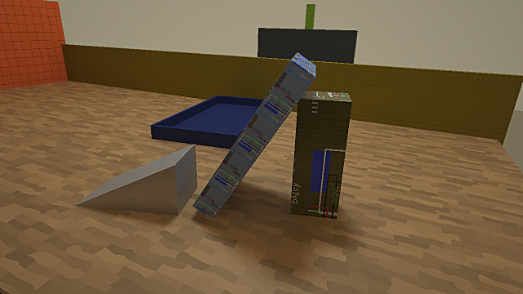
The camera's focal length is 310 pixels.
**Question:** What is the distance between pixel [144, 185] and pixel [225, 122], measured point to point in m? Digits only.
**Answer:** 0.40

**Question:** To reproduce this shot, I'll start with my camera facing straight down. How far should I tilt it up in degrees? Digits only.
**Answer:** 69

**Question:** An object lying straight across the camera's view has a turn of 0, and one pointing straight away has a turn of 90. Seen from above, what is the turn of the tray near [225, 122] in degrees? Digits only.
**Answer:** 74

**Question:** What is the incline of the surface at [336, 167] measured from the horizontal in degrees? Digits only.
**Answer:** 90

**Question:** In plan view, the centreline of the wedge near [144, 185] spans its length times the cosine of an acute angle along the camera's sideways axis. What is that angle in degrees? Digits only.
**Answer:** 7

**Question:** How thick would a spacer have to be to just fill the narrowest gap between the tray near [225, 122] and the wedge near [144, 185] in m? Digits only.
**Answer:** 0.17

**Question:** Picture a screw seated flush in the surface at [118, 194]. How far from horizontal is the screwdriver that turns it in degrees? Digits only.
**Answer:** 0

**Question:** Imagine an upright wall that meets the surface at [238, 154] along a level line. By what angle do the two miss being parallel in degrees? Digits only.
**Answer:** 0

